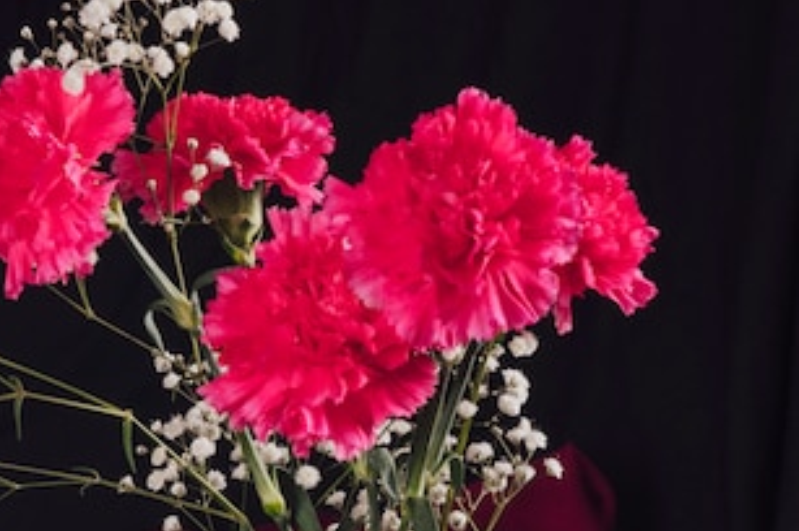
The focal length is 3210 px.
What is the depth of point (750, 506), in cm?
157.5
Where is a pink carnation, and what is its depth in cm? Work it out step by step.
Pixel: (461, 225)
Opposite edges: (404, 334), (516, 121)
Size in the image = sqrt((516 - 404)^2 + (334 - 121)^2) = 241 px
Actual size: about 7.4 cm
Distance from the camera = focal length * actual size / size in the image = 3210 * 7.4 / 241 = 98.6 cm
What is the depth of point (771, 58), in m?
1.549
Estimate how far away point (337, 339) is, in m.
0.998
